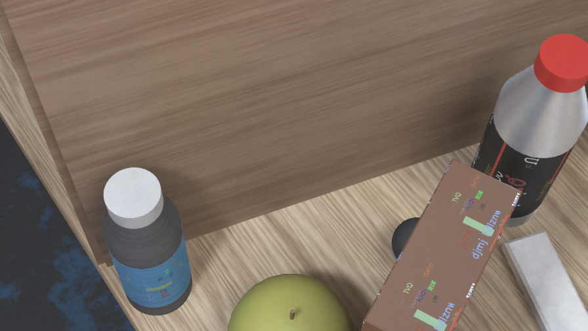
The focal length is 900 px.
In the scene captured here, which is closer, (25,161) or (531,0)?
(531,0)

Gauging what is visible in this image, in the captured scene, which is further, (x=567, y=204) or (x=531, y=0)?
(x=567, y=204)

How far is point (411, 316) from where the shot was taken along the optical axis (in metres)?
0.40

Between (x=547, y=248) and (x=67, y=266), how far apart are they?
3.495ft

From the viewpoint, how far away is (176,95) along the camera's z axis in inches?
17.97

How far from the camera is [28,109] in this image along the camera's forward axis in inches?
25.54

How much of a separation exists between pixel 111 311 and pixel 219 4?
3.712 feet

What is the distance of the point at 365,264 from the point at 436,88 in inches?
4.98

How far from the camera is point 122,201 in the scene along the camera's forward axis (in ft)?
1.55

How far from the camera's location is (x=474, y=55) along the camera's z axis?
1.755 feet

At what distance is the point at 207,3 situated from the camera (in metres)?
0.41

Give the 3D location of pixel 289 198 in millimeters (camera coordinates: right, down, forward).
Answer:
(-3, 22, 606)

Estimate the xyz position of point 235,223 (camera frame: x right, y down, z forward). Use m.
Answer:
(-0.039, 0.039, 0.607)

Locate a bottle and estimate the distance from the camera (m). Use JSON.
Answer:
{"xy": [537, 123], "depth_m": 0.508}

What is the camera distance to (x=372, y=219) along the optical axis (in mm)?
612

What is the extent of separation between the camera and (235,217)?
1.967ft

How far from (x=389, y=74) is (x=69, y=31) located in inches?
7.84
